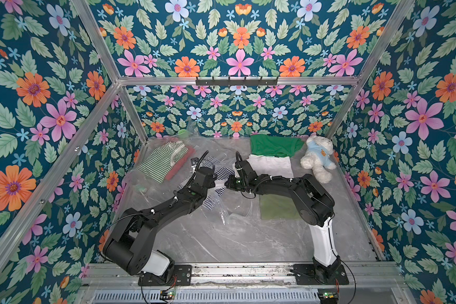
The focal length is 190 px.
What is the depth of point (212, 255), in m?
0.801
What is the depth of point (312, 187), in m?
0.572
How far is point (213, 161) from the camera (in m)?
0.969
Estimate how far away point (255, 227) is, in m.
0.874
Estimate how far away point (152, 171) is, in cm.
102.3
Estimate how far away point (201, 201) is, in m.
0.677
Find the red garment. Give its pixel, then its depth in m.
(182, 159), 1.062 m
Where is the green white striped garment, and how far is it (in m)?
(156, 165), 1.039 m
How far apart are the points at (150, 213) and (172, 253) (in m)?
0.413
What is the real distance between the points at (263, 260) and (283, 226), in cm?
17.6
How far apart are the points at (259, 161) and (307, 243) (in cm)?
46.1
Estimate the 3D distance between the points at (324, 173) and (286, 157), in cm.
21.2
